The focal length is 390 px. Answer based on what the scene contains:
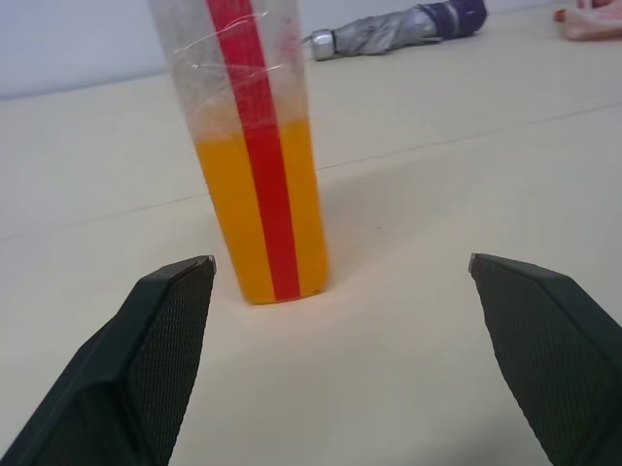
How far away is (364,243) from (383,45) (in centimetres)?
38.0

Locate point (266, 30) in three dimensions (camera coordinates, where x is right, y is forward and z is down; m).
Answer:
(-0.014, 0.122, -0.066)

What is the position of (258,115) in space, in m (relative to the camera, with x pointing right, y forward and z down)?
(-0.019, 0.133, -0.041)

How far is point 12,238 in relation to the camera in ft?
0.79

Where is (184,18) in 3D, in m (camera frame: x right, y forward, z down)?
(-0.040, 0.119, -0.068)

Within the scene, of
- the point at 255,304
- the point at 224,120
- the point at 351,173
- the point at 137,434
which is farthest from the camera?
the point at 351,173

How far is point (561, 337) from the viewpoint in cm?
6.7

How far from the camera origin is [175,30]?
121mm

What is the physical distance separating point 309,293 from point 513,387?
0.10m

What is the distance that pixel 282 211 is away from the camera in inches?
5.93

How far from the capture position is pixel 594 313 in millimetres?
66

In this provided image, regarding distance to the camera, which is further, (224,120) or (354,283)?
(354,283)

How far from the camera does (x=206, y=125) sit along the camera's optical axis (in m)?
0.13

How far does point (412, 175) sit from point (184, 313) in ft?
0.64

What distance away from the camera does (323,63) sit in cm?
48.7

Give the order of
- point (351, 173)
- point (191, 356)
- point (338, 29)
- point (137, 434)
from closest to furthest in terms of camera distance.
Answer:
point (137, 434) < point (191, 356) < point (351, 173) < point (338, 29)

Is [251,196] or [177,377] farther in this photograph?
[251,196]

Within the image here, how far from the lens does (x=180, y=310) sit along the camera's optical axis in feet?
0.25

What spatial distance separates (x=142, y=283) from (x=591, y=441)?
0.272 feet

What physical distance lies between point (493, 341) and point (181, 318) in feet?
0.24

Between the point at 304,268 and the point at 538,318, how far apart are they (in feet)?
0.34

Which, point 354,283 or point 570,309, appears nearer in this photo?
point 570,309

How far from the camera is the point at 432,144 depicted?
275 millimetres
